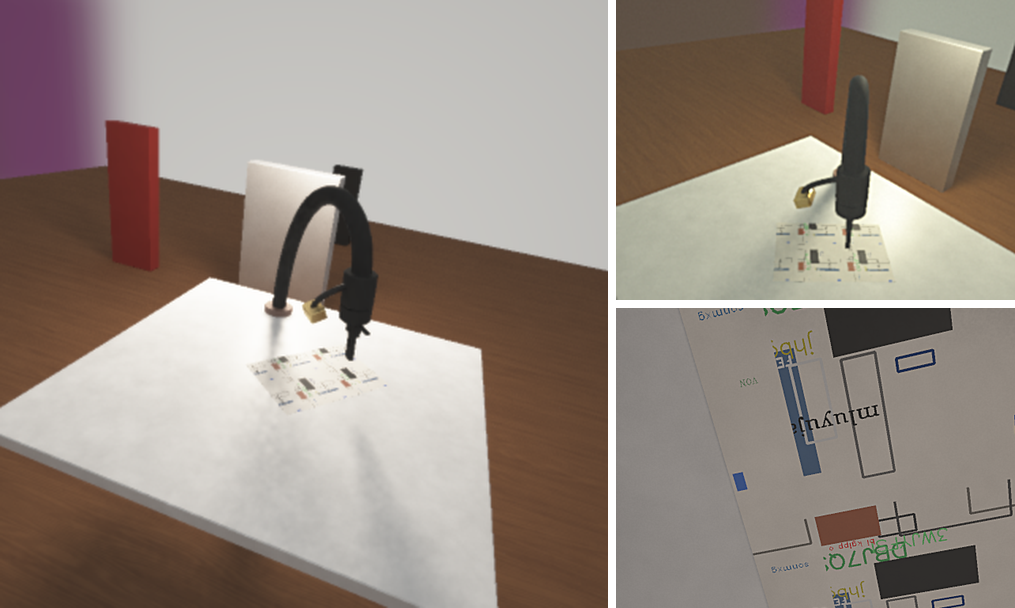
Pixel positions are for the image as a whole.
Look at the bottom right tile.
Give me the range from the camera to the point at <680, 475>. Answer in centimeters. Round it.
22 centimeters
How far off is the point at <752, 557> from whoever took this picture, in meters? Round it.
0.24 meters
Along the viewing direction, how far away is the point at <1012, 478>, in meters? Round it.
0.23 meters
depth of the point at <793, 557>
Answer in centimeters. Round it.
24 centimeters
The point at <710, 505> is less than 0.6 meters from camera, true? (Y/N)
Y
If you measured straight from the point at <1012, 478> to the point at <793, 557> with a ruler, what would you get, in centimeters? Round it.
11 centimeters
